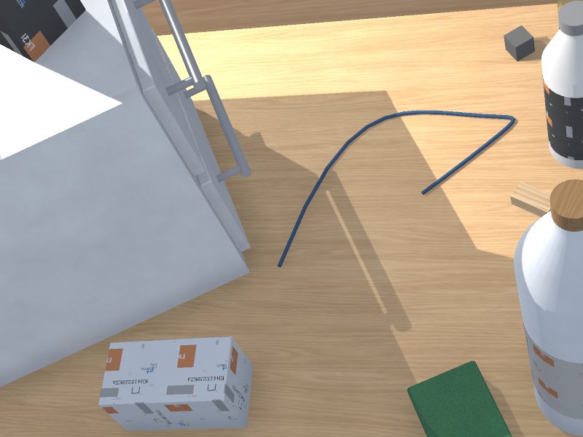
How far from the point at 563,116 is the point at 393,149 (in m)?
0.204

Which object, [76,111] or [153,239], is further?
[153,239]

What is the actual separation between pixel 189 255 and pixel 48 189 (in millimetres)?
184

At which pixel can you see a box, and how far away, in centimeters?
(177,384), 90.3 centimeters

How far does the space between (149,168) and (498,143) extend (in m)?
0.389

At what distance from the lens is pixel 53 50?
0.855 metres

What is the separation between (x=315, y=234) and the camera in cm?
103.8

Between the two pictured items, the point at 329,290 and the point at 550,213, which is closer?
the point at 550,213

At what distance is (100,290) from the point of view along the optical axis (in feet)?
3.194

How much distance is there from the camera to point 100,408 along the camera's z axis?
3.260ft

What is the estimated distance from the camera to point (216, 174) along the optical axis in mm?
1022

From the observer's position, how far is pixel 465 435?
0.849 meters

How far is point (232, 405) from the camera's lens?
902mm

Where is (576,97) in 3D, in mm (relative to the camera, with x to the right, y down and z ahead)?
(265, -112, 902)

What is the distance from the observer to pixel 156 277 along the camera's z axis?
98.7 centimetres

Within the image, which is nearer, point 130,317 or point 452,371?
point 452,371

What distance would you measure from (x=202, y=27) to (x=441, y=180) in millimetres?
750

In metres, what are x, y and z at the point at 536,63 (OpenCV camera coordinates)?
(0.273, -0.172, 1.082)
